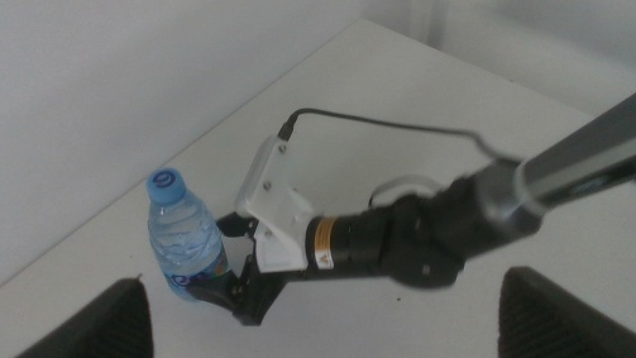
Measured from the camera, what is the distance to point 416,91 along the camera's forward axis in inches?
31.42

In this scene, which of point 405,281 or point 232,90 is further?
point 232,90

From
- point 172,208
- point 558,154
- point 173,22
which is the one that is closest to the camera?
point 558,154

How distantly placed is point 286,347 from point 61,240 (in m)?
0.317

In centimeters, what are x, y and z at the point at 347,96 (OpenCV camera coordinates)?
(4.1, -11.6, 80.6)

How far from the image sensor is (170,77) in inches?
27.28

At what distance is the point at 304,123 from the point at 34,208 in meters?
0.348

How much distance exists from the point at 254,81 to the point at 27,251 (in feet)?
1.202

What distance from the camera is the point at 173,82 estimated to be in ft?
2.297

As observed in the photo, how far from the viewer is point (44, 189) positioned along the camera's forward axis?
0.634 metres

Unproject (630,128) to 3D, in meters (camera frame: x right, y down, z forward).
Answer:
(0.166, -0.027, 0.310)

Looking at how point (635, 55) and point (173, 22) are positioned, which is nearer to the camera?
point (173, 22)

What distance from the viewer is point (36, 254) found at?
670 millimetres

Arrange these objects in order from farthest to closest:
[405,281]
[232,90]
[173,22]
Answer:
[232,90] > [173,22] > [405,281]

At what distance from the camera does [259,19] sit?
760 mm

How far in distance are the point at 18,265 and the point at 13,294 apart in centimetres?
3.3

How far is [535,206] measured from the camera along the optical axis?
376mm

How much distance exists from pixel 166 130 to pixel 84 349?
670 millimetres

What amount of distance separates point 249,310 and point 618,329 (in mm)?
440

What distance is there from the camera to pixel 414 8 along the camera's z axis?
102.5 centimetres

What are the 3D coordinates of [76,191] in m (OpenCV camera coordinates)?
(-0.284, 0.015, 0.670)

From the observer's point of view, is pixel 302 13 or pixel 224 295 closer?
pixel 224 295

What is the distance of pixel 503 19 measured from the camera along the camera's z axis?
0.914 metres
